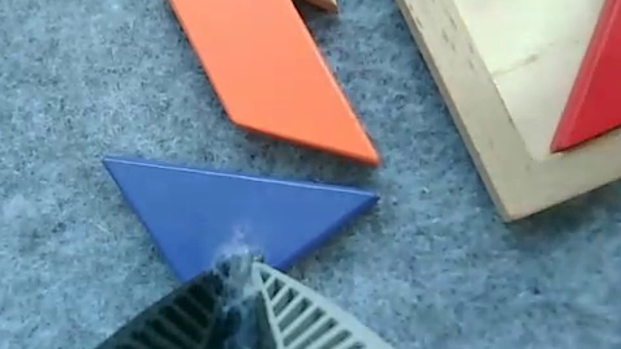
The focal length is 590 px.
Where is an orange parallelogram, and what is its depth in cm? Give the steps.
Position in the image: (267, 70)
Endpoints: (214, 87), (309, 33)
Size in pixels = sqrt((309 - 214)**2 + (87 - 33)**2) = 109 px
True size ~ 2.5 cm
Depth = focal length * true size / size in pixels = 590 * 2.5 / 109 = 13.5 cm
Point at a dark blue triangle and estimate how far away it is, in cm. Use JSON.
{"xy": [203, 216], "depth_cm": 13.4}
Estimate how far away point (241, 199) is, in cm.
13.3
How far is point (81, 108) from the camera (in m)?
0.153
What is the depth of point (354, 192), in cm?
12.9
